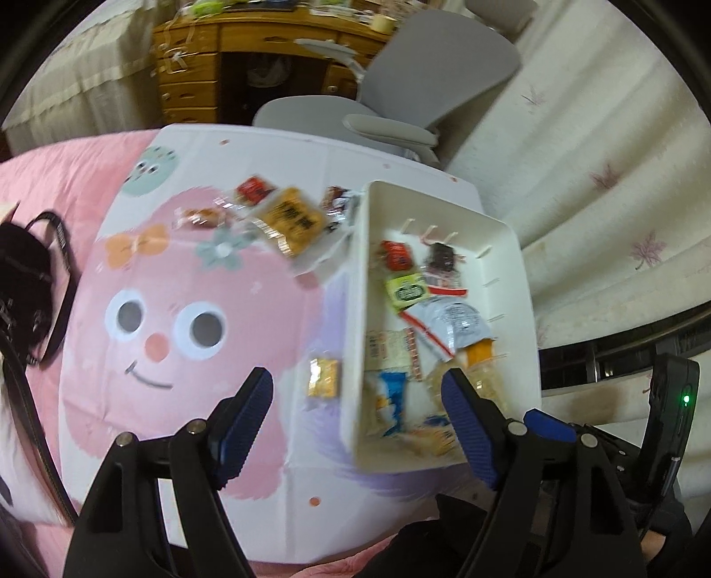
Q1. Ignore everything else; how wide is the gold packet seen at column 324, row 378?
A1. Side to side, the width of the gold packet seen at column 324, row 378 is about 3.2 cm.

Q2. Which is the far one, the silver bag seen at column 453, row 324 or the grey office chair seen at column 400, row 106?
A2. Between the grey office chair seen at column 400, row 106 and the silver bag seen at column 453, row 324, the one that lies farther from the camera is the grey office chair.

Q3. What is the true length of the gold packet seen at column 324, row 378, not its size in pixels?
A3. The longest side of the gold packet seen at column 324, row 378 is approximately 4.6 cm.

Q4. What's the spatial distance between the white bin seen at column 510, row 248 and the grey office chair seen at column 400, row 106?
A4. The distance separating the white bin seen at column 510, row 248 and the grey office chair seen at column 400, row 106 is roughly 59.0 cm.

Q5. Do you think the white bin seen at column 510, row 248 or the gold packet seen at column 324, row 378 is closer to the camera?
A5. The nearer to the camera, of the white bin seen at column 510, row 248 and the gold packet seen at column 324, row 378, is the gold packet.

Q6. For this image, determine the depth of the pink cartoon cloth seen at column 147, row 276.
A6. The camera sees the pink cartoon cloth seen at column 147, row 276 at a depth of 28.0 cm.

